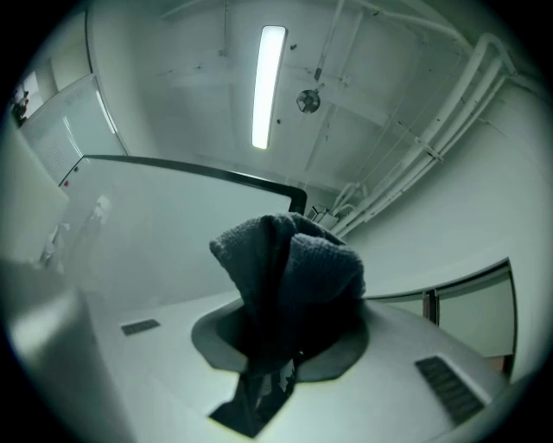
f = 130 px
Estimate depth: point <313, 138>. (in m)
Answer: 1.84
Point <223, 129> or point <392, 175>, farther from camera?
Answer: point <223, 129>
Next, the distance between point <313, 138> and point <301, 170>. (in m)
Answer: 0.68
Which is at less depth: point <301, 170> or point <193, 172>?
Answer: point <193, 172>
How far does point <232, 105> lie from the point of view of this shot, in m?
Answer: 1.62
